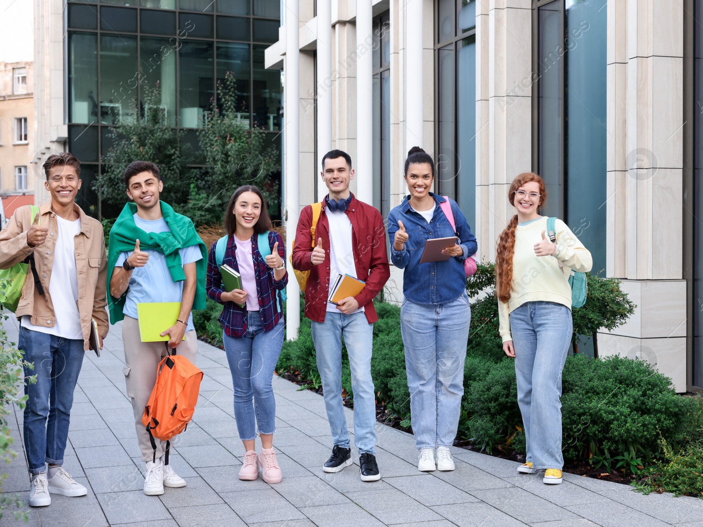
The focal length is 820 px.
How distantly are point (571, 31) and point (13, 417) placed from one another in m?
7.84

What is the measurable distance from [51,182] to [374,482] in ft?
9.11

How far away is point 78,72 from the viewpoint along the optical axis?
28212 mm

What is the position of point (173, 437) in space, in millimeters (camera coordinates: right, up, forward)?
(-1113, -1085, 5132)

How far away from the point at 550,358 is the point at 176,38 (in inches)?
1037

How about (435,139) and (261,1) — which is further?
(261,1)

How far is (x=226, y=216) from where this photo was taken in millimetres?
5549

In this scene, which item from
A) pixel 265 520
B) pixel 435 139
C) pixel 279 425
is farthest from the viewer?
pixel 435 139

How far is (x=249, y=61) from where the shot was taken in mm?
30004

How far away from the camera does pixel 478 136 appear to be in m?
11.7

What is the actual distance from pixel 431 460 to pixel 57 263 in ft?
9.07

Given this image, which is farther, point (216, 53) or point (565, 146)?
point (216, 53)

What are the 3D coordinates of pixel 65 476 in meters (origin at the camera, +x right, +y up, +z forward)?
(-1.78, -1.33, 5.13)

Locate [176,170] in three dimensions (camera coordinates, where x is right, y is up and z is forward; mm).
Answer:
(-5245, 2793, 24602)

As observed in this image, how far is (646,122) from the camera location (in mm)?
8547

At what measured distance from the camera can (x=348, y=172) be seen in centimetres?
547

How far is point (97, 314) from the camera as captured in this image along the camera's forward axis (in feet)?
17.0

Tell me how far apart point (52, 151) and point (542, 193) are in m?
27.7

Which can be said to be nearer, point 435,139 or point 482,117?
point 482,117

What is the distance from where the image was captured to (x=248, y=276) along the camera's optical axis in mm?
5343

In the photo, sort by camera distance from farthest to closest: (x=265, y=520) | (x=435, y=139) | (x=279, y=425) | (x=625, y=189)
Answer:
(x=435, y=139) > (x=625, y=189) > (x=279, y=425) > (x=265, y=520)

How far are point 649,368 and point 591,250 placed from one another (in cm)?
394

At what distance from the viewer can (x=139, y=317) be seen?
503cm
